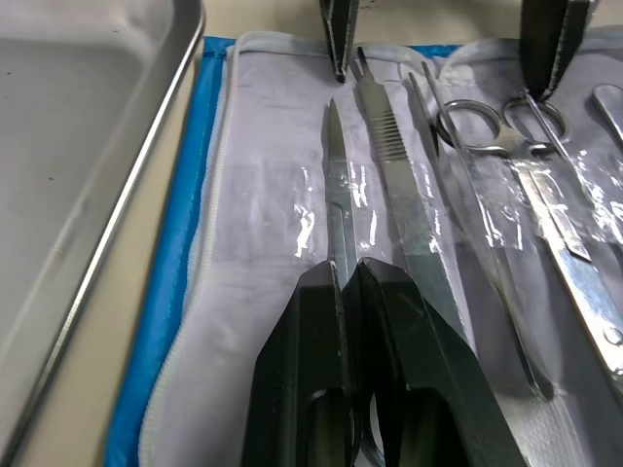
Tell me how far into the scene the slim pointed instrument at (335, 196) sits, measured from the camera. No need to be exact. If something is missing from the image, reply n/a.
Roughly 0.12m.
